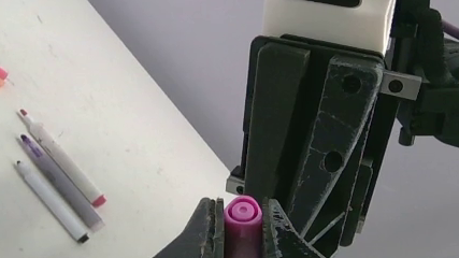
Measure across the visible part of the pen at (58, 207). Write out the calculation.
Actual size ≈ 8.3 cm
Edge pixels: (19, 161), (86, 240)
Size in the image = sqrt((86 - 19)^2 + (240 - 161)^2) = 104 px
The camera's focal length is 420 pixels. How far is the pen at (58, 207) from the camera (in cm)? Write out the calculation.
Distance from the camera = focal length * actual size / size in the image = 420 * 8.3 / 104 = 33.5 cm
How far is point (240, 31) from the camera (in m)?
0.672
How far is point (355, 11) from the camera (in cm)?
17.7
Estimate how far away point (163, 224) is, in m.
0.455
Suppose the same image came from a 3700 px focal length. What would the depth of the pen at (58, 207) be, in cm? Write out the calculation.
Distance from the camera = focal length * actual size / size in the image = 3700 * 8.3 / 104 = 295.3 cm
